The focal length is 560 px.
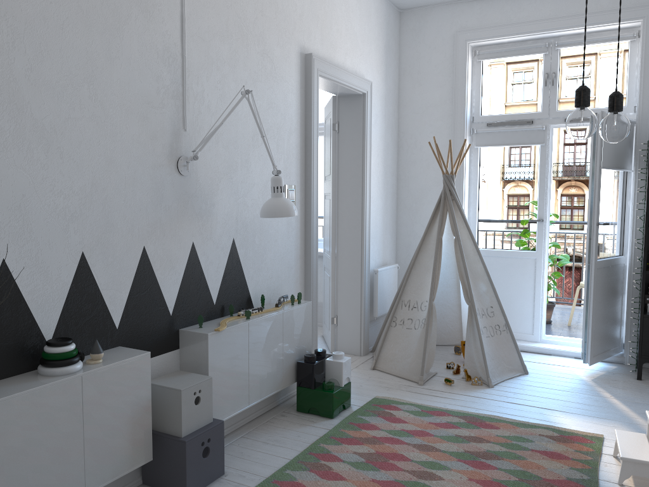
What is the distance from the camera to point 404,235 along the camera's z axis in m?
5.11

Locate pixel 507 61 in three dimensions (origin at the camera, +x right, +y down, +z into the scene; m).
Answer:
(1.53, -1.56, 4.71)

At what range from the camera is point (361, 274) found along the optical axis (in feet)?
14.6

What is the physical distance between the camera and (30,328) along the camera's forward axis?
1997mm

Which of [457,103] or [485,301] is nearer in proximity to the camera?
[485,301]

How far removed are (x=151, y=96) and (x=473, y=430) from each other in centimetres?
234

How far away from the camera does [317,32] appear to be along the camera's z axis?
3.71 metres

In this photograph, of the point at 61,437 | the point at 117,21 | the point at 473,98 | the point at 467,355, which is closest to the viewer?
the point at 61,437

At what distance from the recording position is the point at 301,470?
101 inches

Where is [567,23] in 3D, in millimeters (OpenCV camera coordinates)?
(1869, -1729, 4322)

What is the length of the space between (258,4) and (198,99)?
0.78 m

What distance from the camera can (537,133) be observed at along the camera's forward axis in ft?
15.1

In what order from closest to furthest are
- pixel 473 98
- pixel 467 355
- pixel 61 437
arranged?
1. pixel 61 437
2. pixel 467 355
3. pixel 473 98

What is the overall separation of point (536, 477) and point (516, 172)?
9.36 feet

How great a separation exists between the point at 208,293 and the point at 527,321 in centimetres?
303

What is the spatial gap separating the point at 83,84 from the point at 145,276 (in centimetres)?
83

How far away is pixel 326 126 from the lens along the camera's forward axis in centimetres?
481

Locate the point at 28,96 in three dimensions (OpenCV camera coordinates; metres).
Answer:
(-1.03, -0.53, 1.95)

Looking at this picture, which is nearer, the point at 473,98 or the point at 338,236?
the point at 338,236

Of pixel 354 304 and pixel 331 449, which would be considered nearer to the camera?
pixel 331 449

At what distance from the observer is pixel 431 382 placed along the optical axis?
3.85 m

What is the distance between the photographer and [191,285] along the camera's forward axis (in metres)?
2.73

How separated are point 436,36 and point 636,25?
1.51m
